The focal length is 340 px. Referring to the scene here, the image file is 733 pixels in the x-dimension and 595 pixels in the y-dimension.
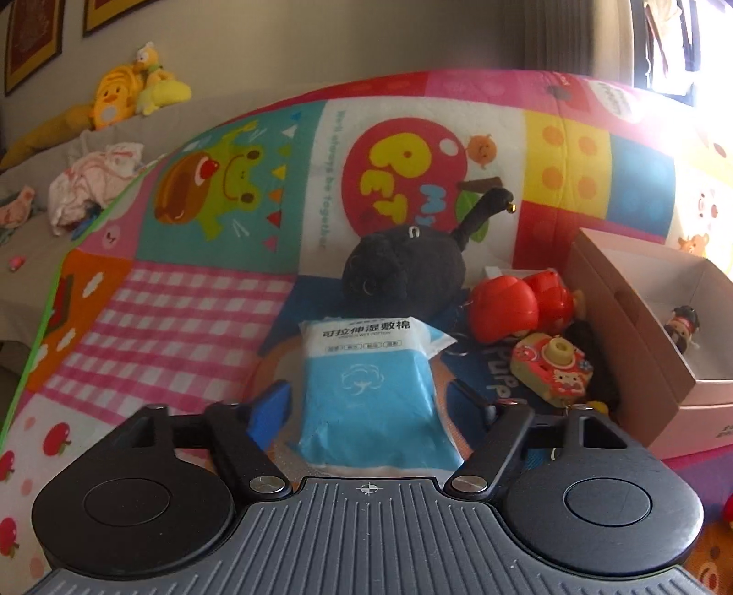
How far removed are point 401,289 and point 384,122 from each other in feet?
0.59

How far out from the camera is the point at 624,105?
0.26 meters

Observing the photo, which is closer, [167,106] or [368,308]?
[368,308]

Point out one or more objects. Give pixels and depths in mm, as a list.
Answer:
- cotton-pad packet (371, 389): 143 mm

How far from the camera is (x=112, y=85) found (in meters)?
0.83

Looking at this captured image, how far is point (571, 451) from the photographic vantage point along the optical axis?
6.6 cm

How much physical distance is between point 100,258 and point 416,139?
1.233 feet

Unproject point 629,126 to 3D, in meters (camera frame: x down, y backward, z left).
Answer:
(-0.193, -0.253, -0.286)

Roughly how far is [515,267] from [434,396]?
0.21m

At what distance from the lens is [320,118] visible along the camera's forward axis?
302 mm

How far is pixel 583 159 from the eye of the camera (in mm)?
264

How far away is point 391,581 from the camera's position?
1.48 inches

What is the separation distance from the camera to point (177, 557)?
36 millimetres

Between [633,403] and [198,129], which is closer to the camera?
[633,403]

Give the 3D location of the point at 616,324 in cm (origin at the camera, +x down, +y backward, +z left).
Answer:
(1.5, -18.7, -16.8)

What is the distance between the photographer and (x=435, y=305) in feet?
0.73

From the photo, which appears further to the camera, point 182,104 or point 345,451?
point 182,104
